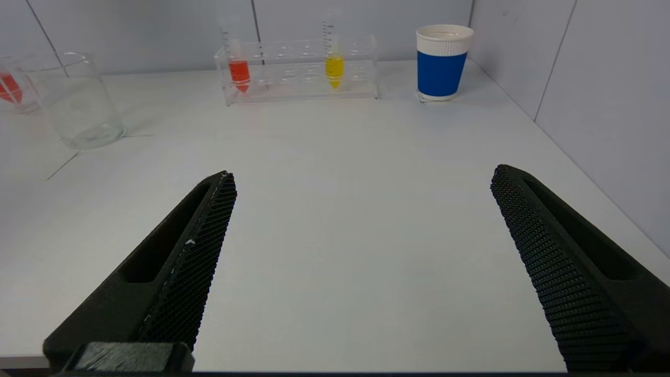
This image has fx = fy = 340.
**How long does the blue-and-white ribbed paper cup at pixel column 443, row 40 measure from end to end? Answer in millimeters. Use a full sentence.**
The object referred to as the blue-and-white ribbed paper cup at pixel column 443, row 40 is roughly 108 millimeters long.

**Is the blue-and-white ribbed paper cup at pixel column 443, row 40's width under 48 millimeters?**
no

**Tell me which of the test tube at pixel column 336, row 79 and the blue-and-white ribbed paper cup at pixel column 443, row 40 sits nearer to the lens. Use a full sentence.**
Looking at the test tube at pixel column 336, row 79 and the blue-and-white ribbed paper cup at pixel column 443, row 40, the camera sits closer to the blue-and-white ribbed paper cup.

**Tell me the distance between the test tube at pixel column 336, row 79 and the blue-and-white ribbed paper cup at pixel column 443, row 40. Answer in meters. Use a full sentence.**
Measured point to point, the test tube at pixel column 336, row 79 and the blue-and-white ribbed paper cup at pixel column 443, row 40 are 0.159 meters apart.

